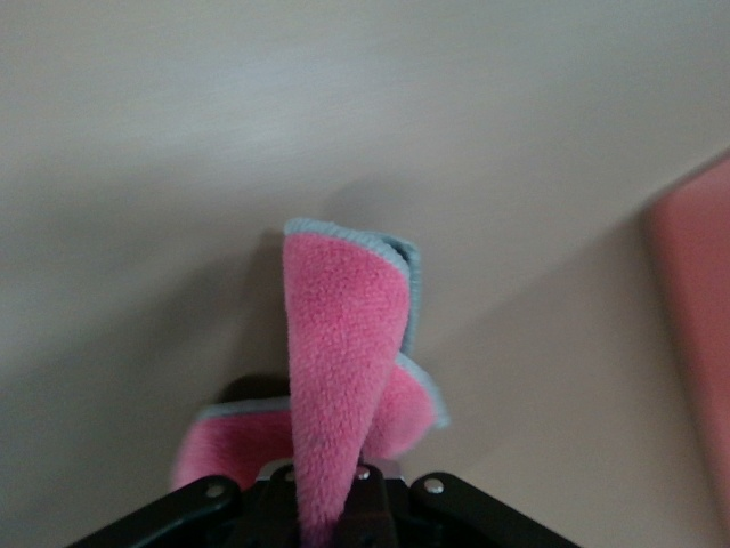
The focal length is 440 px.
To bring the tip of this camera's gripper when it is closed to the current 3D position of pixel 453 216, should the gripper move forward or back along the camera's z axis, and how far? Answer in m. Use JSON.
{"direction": "forward", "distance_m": 0.024}

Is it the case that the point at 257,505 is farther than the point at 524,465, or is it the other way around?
the point at 524,465

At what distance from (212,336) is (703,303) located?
229mm

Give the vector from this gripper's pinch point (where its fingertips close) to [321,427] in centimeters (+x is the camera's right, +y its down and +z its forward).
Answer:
(0.0, -2.4, -6.1)

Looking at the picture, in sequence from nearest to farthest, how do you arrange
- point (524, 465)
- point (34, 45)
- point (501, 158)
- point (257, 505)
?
point (257, 505)
point (34, 45)
point (501, 158)
point (524, 465)

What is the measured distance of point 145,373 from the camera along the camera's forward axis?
0.16m

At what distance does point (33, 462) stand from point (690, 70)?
1.065 ft

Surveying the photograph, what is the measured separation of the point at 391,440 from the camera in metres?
0.16

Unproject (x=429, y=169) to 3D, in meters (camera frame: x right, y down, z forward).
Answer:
(0.025, -0.043, 0.180)

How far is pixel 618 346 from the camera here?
0.23m

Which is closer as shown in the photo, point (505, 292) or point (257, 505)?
point (257, 505)

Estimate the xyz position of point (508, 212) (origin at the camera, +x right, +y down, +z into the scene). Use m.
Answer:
(0.062, -0.028, 0.195)

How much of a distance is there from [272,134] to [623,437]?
0.24m

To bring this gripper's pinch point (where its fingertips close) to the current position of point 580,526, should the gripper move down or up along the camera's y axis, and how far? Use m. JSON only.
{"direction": "down", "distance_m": 0.081}

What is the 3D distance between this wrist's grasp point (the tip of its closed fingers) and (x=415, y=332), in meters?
0.06

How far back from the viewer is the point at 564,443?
0.754ft

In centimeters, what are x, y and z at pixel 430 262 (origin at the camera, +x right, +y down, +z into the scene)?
(2.7, -0.6, 18.8)

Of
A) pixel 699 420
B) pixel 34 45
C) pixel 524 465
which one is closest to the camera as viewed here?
pixel 34 45

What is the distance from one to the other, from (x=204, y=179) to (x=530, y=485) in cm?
21.5

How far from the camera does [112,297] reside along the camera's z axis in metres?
0.15

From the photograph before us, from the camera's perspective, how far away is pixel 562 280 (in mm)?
210

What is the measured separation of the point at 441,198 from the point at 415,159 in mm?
20

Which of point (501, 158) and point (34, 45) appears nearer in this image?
point (34, 45)

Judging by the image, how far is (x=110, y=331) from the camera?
0.511 ft

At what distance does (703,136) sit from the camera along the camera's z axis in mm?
219

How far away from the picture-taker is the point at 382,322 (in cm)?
12.1

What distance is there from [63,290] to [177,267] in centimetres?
3.7
